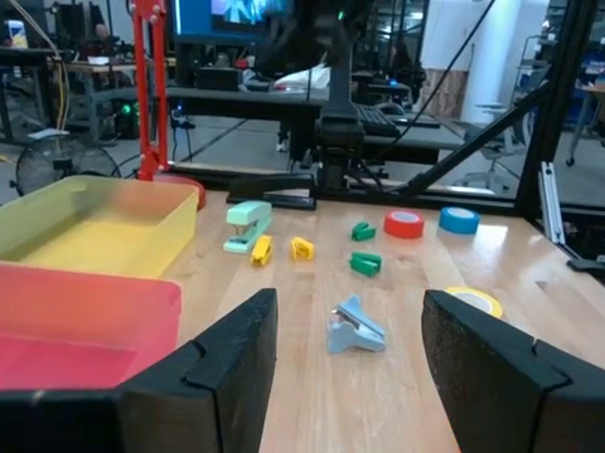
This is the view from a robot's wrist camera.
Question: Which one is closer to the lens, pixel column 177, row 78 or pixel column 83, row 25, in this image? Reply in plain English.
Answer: The nearer one is pixel column 177, row 78.

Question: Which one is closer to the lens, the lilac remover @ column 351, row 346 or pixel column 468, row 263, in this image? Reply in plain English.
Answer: The nearer one is the lilac remover @ column 351, row 346.

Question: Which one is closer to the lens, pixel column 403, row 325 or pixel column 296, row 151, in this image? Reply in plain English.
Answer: The nearer one is pixel column 403, row 325.

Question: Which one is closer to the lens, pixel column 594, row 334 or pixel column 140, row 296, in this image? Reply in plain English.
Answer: The nearer one is pixel column 140, row 296.

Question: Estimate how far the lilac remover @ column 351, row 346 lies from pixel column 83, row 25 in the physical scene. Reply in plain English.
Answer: 5.006 m

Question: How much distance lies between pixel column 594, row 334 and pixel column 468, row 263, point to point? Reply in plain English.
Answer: About 0.169 m.

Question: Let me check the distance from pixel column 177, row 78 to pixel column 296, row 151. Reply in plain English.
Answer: I get 0.411 m.

